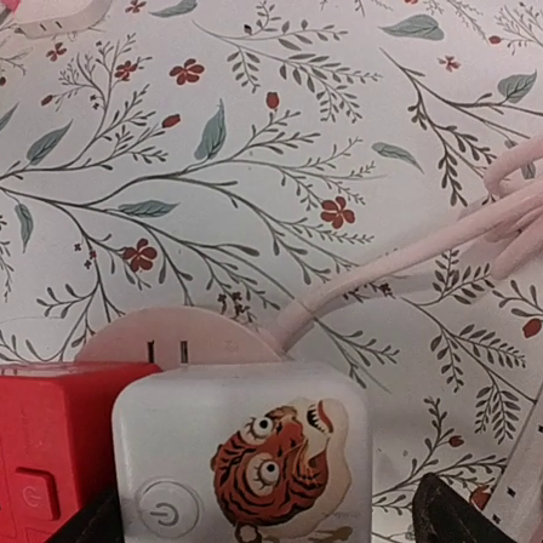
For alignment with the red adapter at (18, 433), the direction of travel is left.
